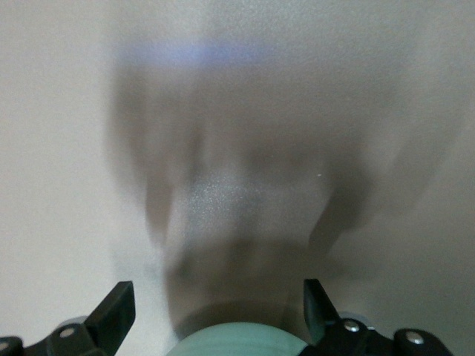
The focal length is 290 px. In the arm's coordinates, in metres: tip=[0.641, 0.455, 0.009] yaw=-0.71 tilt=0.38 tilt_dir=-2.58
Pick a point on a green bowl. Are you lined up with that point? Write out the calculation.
Green bowl: pixel (237, 343)
Going straight down, the gripper lands at: (222, 271)
Offset right in the image: about 0.011 m
Offset up in the image: about -0.027 m
Image right, in the arm's axes = (cos(yaw), sin(yaw)) = (cos(-0.71), sin(-0.71)) = (0.758, -0.652)
Image up, in the arm's axes = (-sin(yaw), cos(yaw)) = (0.652, 0.758)
Move = offset right * image right + offset up * image up = 0.011 * (0.758, -0.652) + (-0.027) * (0.652, 0.758) = (-0.009, -0.028) m
New position = tip + move = (0.641, 0.455) + (-0.009, -0.028) = (0.632, 0.427) m
Distance to move = sqrt((-0.009)^2 + (-0.028)^2) = 0.029 m
Lined up (within 0.02 m)? 0.029 >= 0.02, so no
